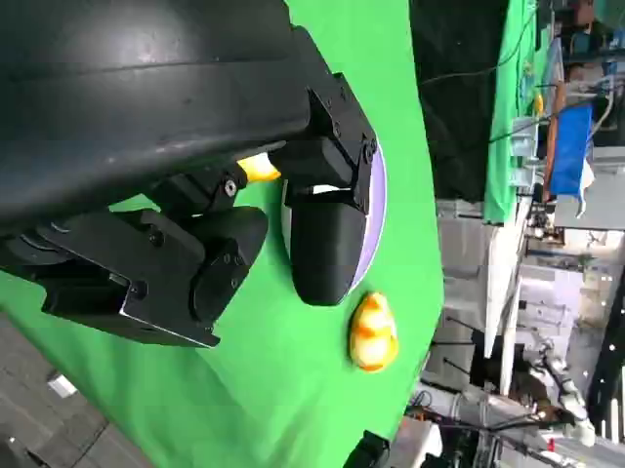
[request] Does the spot at pixel (460, 339) appear closer to the camera than the spot at pixel (296, 331) in this picture?
[reply] No
[request] How far is the spot at pixel (281, 238) away from the blue panel @ (570, 145)?
[reply] 102.6 cm
[request] Depth estimate for the blue panel @ (570, 145), please.
[reply] 103.8 cm
[request] From the camera, how far is the spot at pixel (365, 362)?
[reply] 49.3 cm
[request] Could you figure out which of the spot at pixel (281, 238) and the spot at pixel (446, 37) is farther away?
[reply] The spot at pixel (446, 37)
